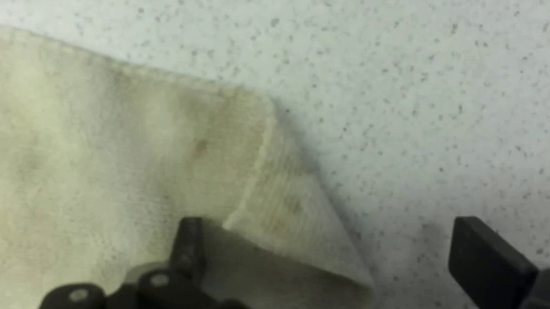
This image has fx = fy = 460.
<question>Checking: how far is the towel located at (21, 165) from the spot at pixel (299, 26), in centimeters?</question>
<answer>10.2 centimeters</answer>
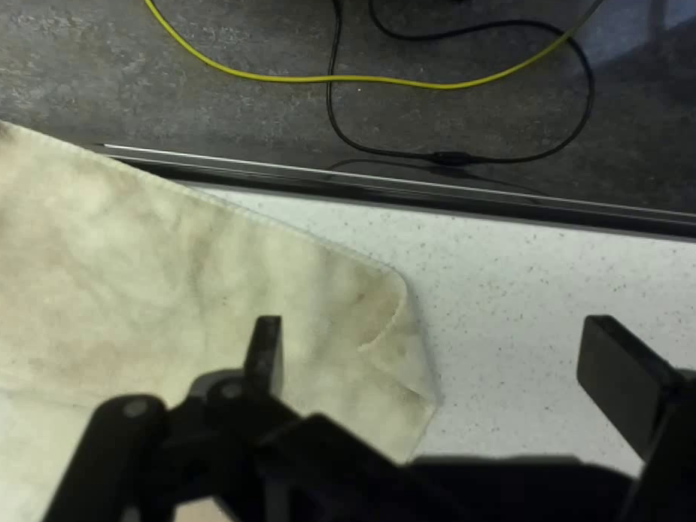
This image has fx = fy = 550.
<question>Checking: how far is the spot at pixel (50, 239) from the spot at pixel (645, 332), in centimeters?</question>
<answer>34.3 centimeters</answer>
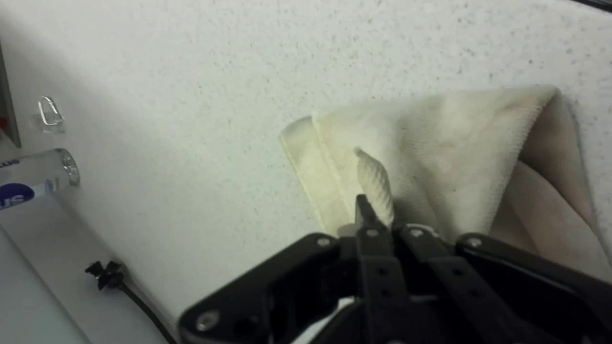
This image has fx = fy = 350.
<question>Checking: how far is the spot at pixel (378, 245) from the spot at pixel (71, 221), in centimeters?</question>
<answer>84.0 centimeters</answer>
